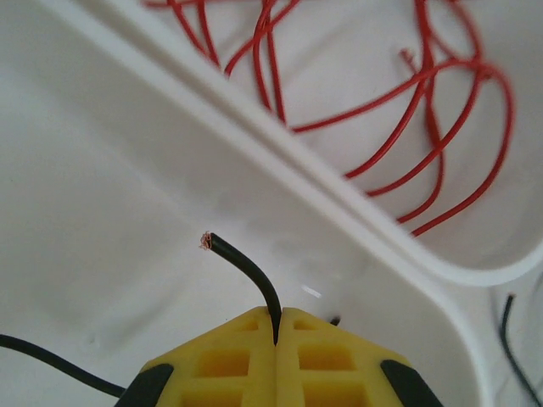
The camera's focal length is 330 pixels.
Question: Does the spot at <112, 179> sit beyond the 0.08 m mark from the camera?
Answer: yes

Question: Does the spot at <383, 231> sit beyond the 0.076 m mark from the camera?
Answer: yes

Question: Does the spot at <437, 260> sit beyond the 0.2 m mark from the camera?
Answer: no

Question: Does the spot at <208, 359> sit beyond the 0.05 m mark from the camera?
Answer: yes

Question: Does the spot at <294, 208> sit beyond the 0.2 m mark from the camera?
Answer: no

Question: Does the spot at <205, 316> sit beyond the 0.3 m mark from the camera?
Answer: no

